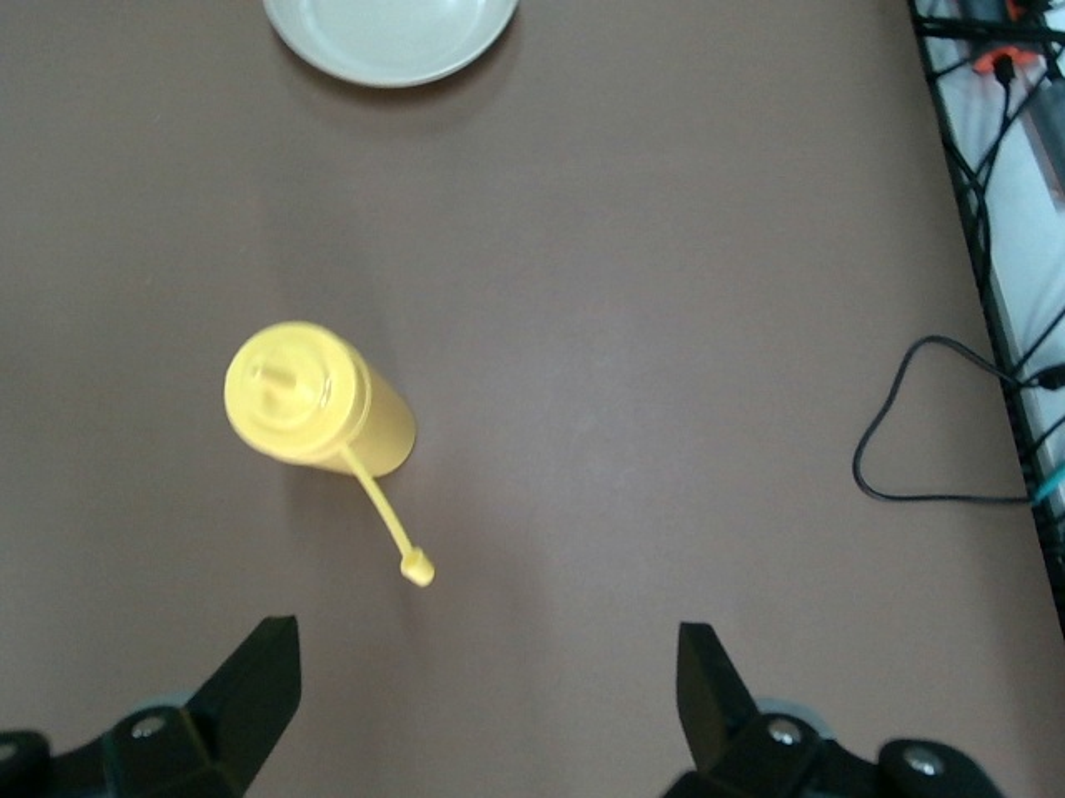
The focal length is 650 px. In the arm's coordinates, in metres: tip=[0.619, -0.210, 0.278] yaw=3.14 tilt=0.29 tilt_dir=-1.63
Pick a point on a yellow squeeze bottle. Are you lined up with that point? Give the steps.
Yellow squeeze bottle: pixel (308, 403)
Going straight down, the gripper lands at: (511, 558)
Offset right in the picture ~ -0.086 m
Offset up in the picture ~ 0.081 m
Picture right, in the arm's axes = (cos(yaw), sin(yaw)) = (cos(3.14), sin(3.14)) = (-1.000, 0.002)
Picture up, in the arm's axes = (-sin(yaw), cos(yaw)) = (-0.002, -1.000)
Move = offset right * picture right + offset up * picture up = -0.086 * (-1.000, 0.002) + 0.081 * (-0.002, -1.000) = (0.086, -0.081) m
Target = tip + move = (0.619, -0.210) + (0.086, -0.081) = (0.705, -0.291) m
Length of the move = sqrt(0.086**2 + (-0.081)**2) = 0.118 m
Lined up (within 0.02 m)? 0.118 >= 0.02, so no
